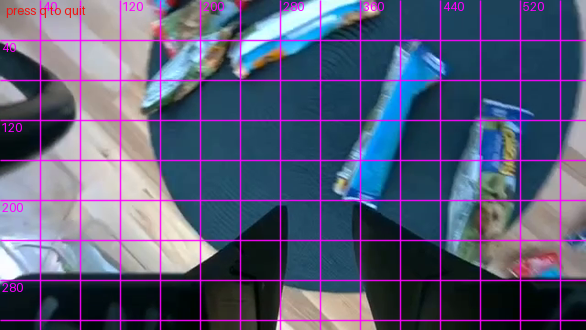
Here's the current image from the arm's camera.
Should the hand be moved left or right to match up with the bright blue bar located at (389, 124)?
right

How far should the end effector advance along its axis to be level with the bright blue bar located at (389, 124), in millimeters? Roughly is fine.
about 140 millimeters

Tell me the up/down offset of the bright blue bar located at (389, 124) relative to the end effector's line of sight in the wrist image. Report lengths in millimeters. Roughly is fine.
7 millimeters up

